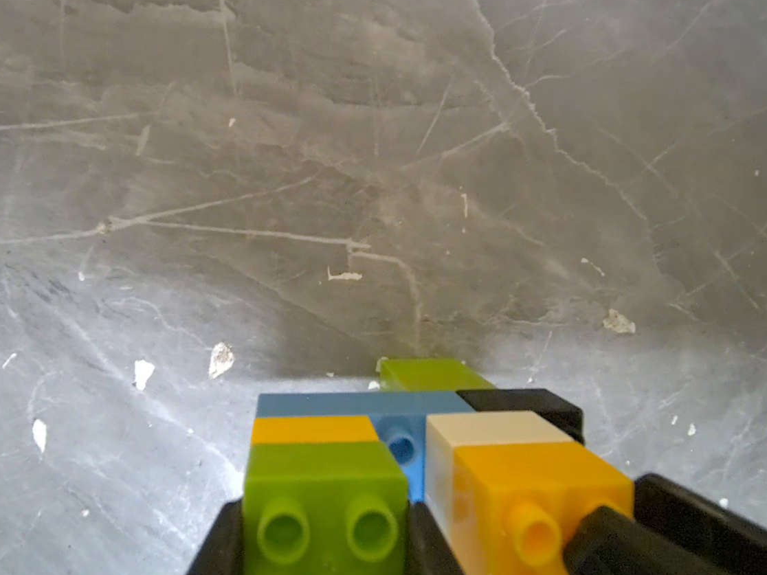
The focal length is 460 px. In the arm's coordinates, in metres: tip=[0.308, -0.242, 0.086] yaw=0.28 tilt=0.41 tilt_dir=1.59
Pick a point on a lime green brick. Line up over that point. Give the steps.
Lime green brick: pixel (322, 494)
Spot straight below the gripper: (315, 529)
Offset right in the image: about 0.000 m
Offset up in the image: about 0.012 m
Image right, in the arm's axes = (cos(yaw), sin(yaw)) = (cos(0.28), sin(0.28)) = (0.961, 0.276)
Image up, in the arm's axes = (-sin(yaw), cos(yaw)) = (-0.276, 0.961)
Move = offset right * image right + offset up * image up = 0.000 * (0.961, 0.276) + 0.012 * (-0.276, 0.961) = (-0.003, 0.012) m
Target = tip + move = (0.308, -0.242) + (-0.003, 0.012) = (0.305, -0.230) m
Distance to move = sqrt((-0.003)^2 + 0.012^2) = 0.012 m
Lined up to begin with (within 0.02 m)? 0.012 < 0.02, so yes
